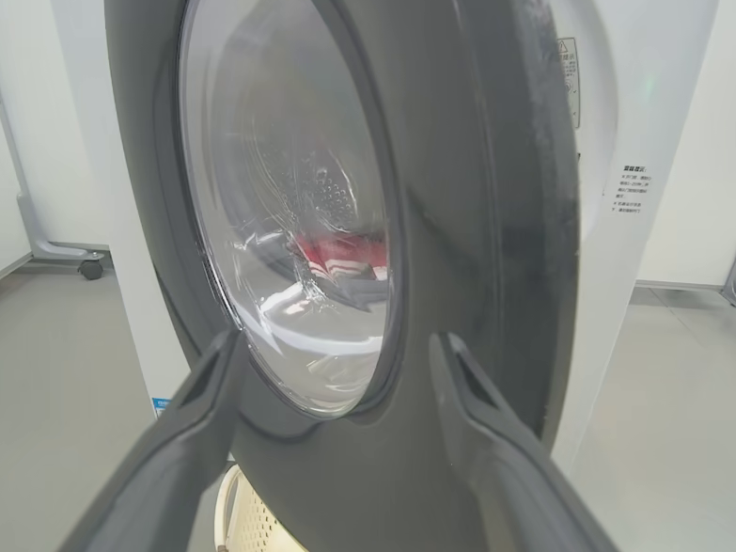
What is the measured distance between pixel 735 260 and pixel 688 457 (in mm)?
626

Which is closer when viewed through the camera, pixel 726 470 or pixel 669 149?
pixel 669 149

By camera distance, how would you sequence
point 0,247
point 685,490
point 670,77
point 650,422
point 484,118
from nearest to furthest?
point 484,118 → point 670,77 → point 685,490 → point 650,422 → point 0,247

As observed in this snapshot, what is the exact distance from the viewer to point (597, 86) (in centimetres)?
42.1

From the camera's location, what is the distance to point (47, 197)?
3.799ft

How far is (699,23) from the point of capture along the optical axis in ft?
1.271

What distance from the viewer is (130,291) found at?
54.1 centimetres

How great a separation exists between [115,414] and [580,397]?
2.391 feet

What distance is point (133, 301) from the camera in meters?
0.546

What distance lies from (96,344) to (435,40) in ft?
3.425

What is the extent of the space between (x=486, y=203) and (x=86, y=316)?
1169mm

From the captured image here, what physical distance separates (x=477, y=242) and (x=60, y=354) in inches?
41.08

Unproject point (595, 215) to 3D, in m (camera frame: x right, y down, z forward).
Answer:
(0.221, -0.058, 0.459)

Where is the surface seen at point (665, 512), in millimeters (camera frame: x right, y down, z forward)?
(415, 331, 634)

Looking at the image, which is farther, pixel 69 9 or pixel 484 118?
pixel 69 9

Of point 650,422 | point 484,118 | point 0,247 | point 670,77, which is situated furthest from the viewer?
point 0,247

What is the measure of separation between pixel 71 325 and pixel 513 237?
3.768ft

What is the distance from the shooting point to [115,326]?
3.320 feet

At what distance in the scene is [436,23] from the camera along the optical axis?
0.114 meters

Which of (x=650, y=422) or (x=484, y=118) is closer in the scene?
(x=484, y=118)

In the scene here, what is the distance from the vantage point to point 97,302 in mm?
1113

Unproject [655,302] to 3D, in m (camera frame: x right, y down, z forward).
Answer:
(0.753, 0.071, 1.229)

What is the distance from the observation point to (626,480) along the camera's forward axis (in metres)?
0.685
